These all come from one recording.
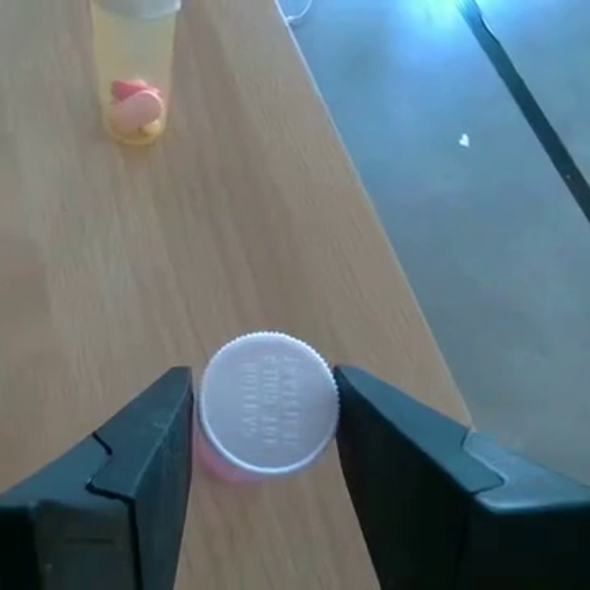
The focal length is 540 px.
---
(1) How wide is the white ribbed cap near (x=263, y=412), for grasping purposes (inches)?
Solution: I'd put it at 1.0 inches.
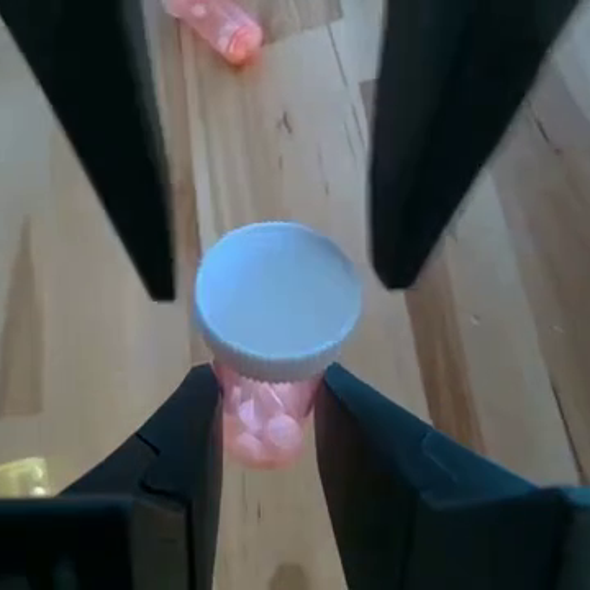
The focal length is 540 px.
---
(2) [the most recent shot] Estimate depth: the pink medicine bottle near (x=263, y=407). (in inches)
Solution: Approximately 3.9 inches.
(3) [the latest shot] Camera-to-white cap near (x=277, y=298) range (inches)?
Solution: It's 3.1 inches away.
